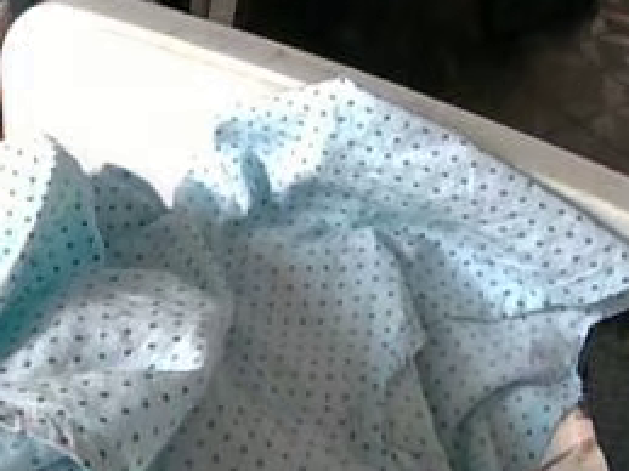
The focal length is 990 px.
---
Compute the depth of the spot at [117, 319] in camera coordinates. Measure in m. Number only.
0.273
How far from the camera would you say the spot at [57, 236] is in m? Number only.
0.286
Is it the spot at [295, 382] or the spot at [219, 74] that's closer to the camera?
spot at [295, 382]
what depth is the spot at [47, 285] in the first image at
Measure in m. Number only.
0.280
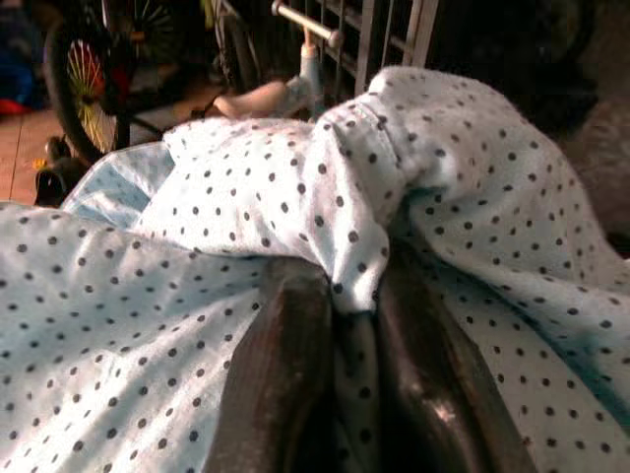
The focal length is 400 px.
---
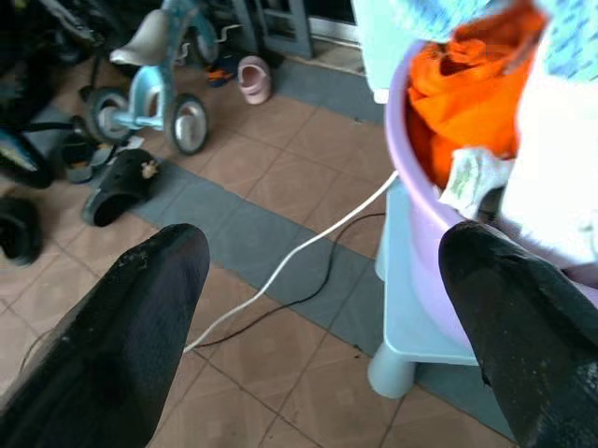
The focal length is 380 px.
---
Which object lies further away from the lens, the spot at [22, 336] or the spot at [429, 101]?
spot at [22, 336]
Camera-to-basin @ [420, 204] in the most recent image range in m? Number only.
0.252
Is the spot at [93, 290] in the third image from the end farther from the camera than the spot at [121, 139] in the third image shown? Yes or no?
no
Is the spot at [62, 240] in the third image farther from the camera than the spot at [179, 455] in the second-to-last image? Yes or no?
yes
